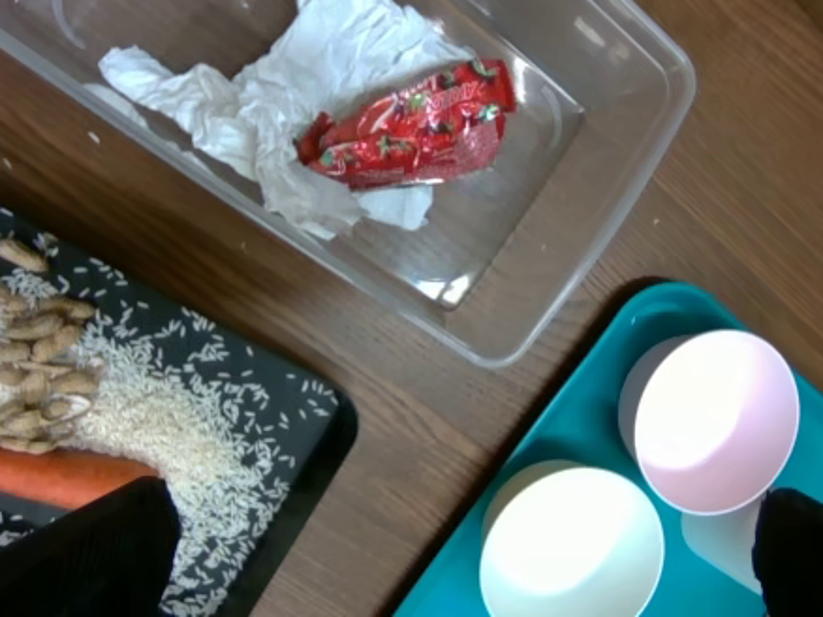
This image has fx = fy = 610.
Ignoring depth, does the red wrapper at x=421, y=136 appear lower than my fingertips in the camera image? No.
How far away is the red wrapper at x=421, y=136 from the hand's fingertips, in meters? The fingertips are 0.244m from the red wrapper at x=421, y=136.
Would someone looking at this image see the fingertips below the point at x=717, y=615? No.
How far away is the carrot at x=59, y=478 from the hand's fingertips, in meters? The fingertips are 0.320m from the carrot at x=59, y=478.
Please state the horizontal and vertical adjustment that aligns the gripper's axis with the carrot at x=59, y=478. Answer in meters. In the end effector's frame, pointing the fingers straight at the carrot at x=59, y=478 calls for a shift of 0.218m to the left and 0.157m down.
